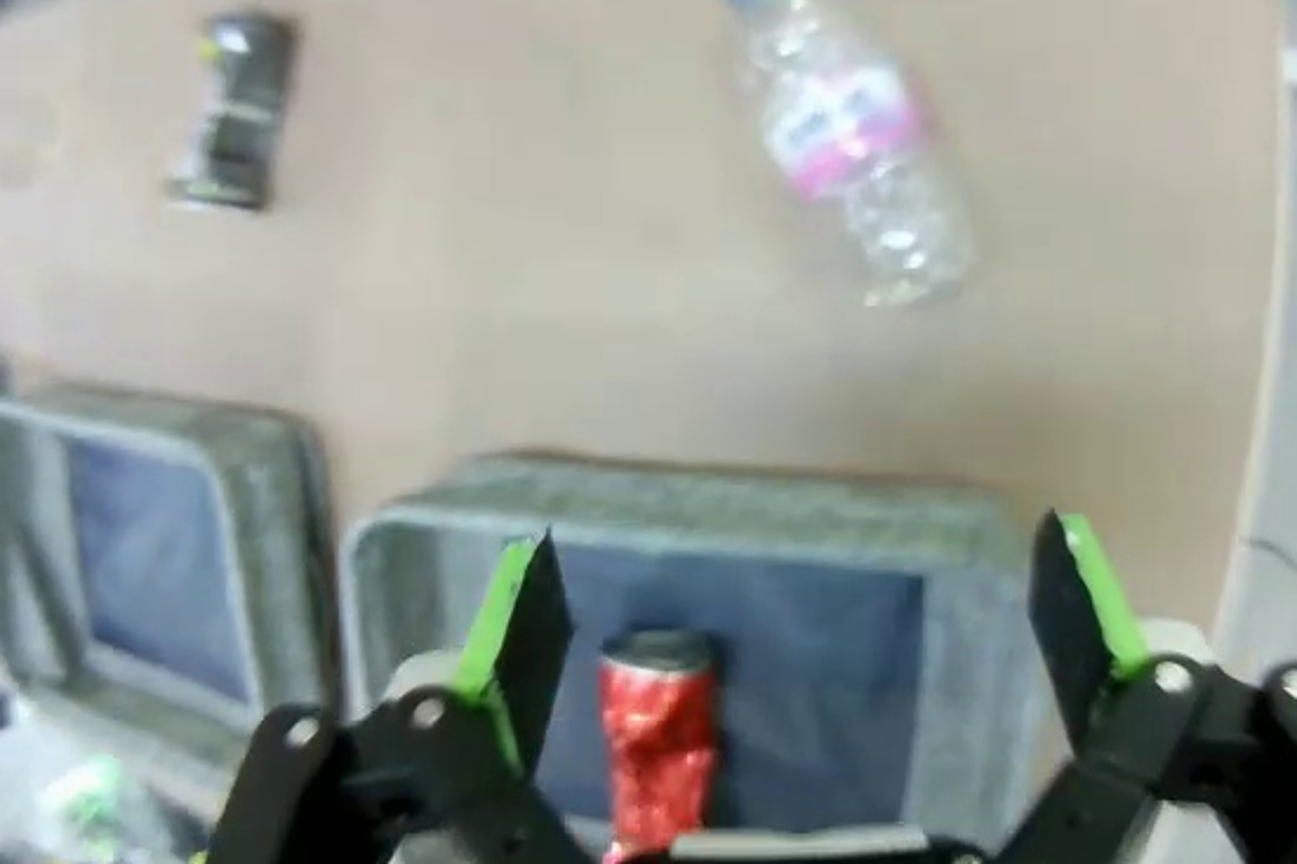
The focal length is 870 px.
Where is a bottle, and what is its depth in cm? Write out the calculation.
Position in the image: (843, 142)
Edges: (770, 159), (903, 69)
Size in the image = sqrt((903 - 770)^2 + (159 - 69)^2) = 161 px
Real size ≈ 6.6 cm
Depth = focal length * real size / size in the image = 870 * 6.6 / 161 = 35.7 cm
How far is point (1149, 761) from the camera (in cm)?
8.0
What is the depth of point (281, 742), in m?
0.089
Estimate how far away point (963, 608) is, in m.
0.358
